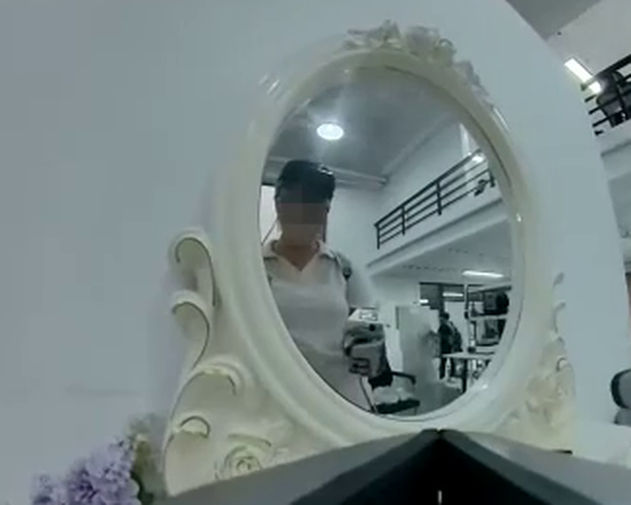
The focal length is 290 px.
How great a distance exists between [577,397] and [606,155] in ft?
9.997

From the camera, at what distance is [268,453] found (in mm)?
272

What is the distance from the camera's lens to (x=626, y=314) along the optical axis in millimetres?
532

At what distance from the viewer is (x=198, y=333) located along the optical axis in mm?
300

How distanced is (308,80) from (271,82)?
0.160ft

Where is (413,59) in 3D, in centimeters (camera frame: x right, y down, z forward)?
(14.0, -33.6, 44.0)

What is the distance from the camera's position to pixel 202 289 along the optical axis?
0.308 meters

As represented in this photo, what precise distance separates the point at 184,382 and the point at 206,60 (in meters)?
0.408

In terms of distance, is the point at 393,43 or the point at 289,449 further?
the point at 393,43

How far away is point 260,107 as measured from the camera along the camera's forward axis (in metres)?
0.376

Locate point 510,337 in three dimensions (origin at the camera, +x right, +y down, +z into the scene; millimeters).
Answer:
(316, 143, 396)

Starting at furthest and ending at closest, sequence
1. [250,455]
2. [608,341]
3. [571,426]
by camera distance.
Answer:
[608,341] → [571,426] → [250,455]

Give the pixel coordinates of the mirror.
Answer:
(376, 256)

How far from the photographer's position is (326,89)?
41.7cm

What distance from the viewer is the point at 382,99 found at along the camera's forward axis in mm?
464

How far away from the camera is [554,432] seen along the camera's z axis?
1.112 feet

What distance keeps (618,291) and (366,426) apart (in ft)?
2.832
